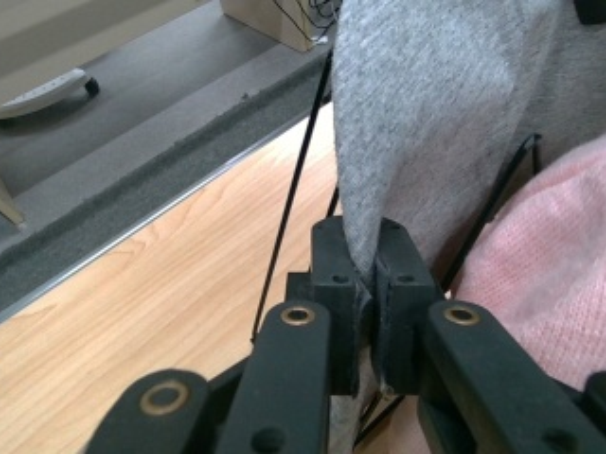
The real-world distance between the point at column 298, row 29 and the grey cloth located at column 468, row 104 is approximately 160 cm.
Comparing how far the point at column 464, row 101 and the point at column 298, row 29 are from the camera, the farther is the point at column 298, row 29.
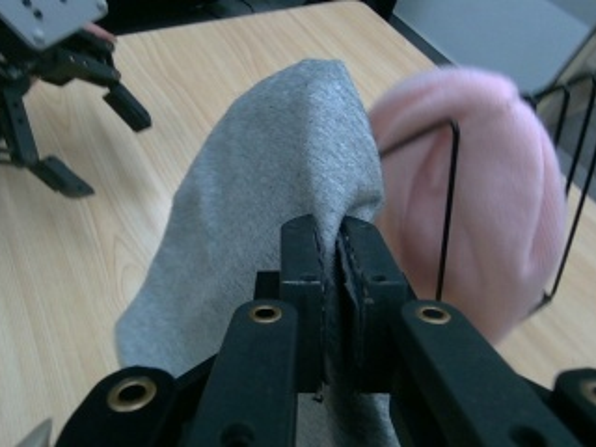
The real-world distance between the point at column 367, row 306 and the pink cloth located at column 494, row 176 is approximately 16 cm.
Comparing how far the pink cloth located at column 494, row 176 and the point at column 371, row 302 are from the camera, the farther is the pink cloth located at column 494, row 176.
